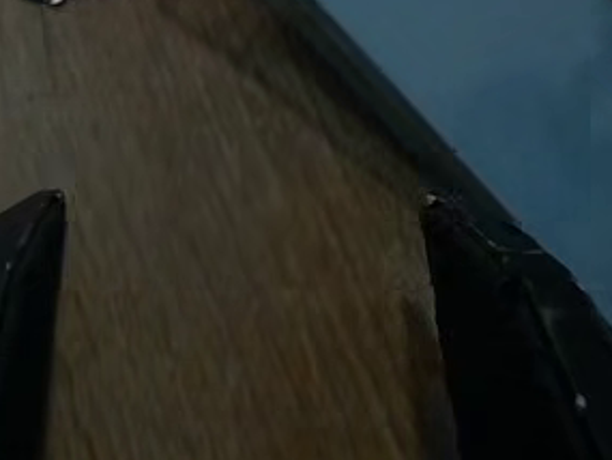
depth of the spot at (490,78)
14.2 centimetres
Report the depth value at the spot at (475,338).
9.7 centimetres
How far does the spot at (477,181) lie from the point of view of this shot?
13.6 centimetres
Can you estimate how far the spot at (402,336) is from the spot at (475,338)?
3.3 centimetres
What is the distance between the spot at (477,181) and the spot at (490,78), measured point to point?
1.9 centimetres
